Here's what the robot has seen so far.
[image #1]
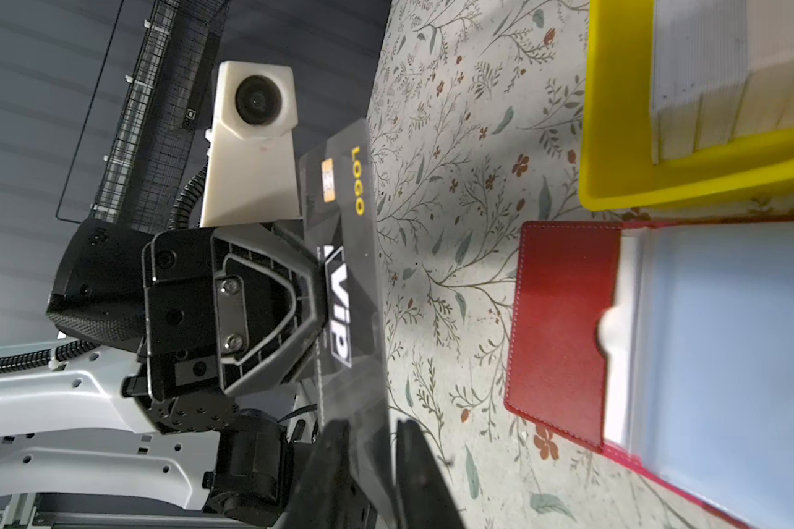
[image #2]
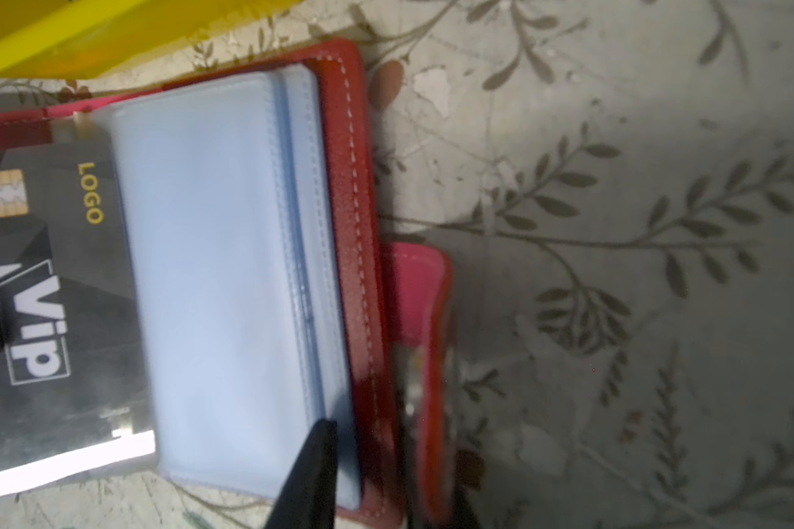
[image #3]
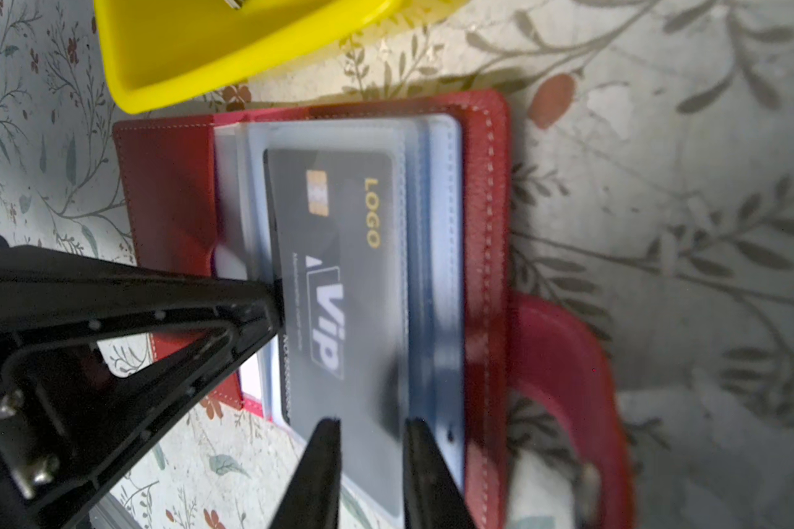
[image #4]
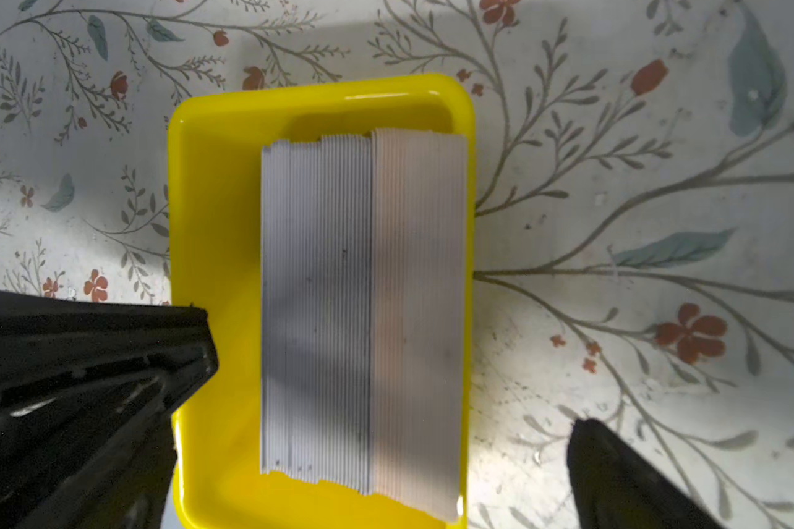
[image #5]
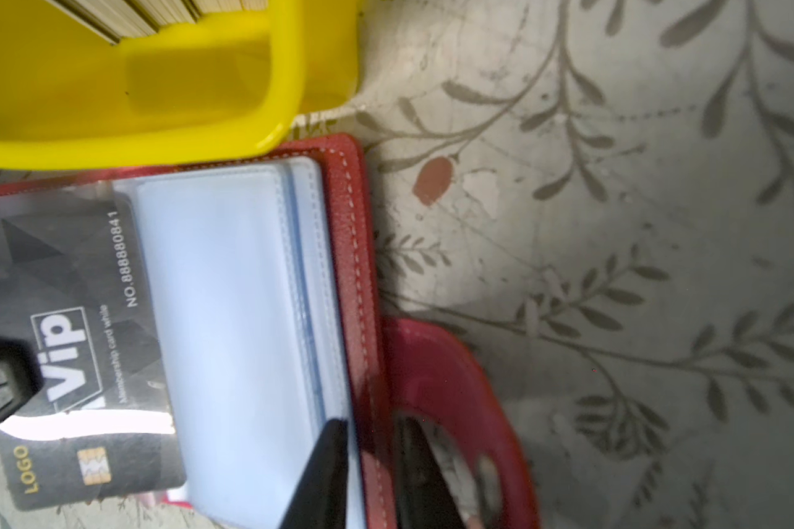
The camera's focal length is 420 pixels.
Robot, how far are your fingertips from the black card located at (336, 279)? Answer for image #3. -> 3.6 centimetres
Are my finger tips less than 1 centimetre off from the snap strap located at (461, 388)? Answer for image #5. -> no
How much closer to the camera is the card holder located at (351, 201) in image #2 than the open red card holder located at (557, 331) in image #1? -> 13.4 centimetres
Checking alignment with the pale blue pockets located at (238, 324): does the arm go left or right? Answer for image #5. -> left
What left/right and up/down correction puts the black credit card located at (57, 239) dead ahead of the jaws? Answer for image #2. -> left 8.3 centimetres, up 3.0 centimetres
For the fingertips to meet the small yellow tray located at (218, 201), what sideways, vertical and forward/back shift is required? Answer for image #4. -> left 4.9 centimetres, up 2.7 centimetres, forward 6.2 centimetres
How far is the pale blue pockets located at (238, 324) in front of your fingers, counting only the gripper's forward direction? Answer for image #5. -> 1.9 centimetres
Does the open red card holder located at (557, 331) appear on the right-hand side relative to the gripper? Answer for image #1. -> yes
